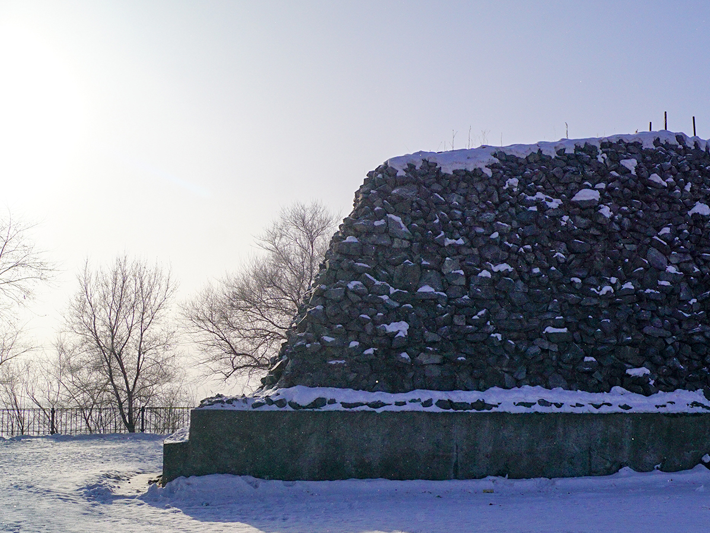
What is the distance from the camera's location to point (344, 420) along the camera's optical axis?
8.88 meters

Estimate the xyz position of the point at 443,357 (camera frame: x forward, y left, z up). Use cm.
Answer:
(967, -130, -132)

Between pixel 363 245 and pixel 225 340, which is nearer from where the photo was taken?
pixel 363 245

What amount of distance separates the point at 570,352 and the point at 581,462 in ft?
5.46

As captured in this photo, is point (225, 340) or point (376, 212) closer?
point (376, 212)

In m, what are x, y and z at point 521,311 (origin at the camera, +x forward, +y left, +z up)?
(10.01, -2.53, -0.69)

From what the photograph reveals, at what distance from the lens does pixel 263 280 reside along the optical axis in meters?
26.3

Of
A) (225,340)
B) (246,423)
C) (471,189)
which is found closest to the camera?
(246,423)

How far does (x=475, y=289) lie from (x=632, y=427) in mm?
2968

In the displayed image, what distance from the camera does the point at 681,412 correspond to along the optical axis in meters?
9.19

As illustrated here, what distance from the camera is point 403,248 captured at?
33.7 feet

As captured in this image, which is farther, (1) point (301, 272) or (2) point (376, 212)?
(1) point (301, 272)

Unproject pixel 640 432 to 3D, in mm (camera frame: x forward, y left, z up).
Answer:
(9044, -4012, -2331)

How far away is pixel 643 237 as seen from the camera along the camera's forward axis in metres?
10.4

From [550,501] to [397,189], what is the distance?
17.0 feet

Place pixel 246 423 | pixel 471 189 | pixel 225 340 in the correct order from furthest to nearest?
pixel 225 340
pixel 471 189
pixel 246 423

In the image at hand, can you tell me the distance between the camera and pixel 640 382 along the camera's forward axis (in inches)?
381

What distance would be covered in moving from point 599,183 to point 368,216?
384cm

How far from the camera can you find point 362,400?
909 centimetres

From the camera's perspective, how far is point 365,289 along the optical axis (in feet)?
32.3

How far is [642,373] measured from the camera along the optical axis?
383 inches

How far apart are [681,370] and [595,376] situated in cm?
145

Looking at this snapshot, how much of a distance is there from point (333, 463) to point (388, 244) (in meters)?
3.34
